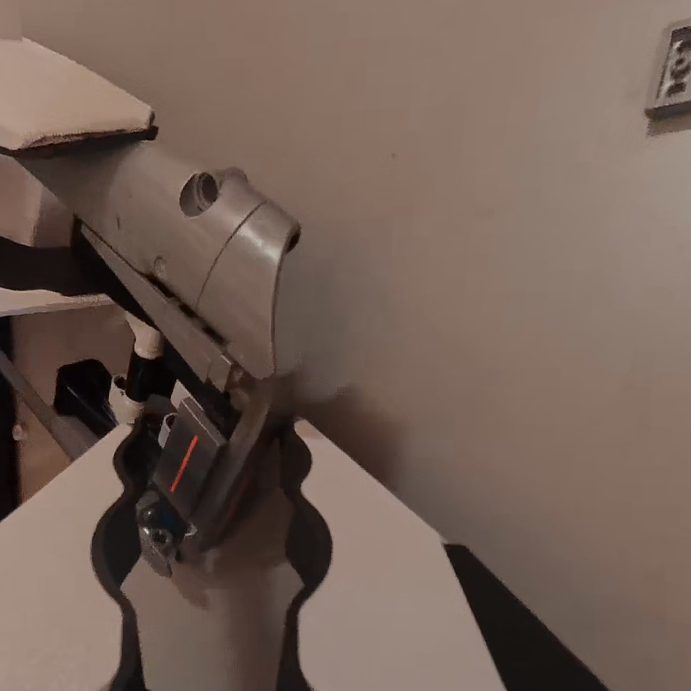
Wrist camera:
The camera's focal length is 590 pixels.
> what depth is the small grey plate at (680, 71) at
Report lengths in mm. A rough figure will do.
143 millimetres
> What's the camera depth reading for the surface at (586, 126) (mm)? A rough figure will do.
154 millimetres
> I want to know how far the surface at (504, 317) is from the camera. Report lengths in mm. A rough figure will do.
149 millimetres
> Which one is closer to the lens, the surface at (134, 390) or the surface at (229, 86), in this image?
the surface at (134, 390)
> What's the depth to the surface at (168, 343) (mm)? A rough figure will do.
138 millimetres
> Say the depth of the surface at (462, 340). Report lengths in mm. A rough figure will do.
153 millimetres
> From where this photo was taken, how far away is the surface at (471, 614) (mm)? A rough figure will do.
81 millimetres
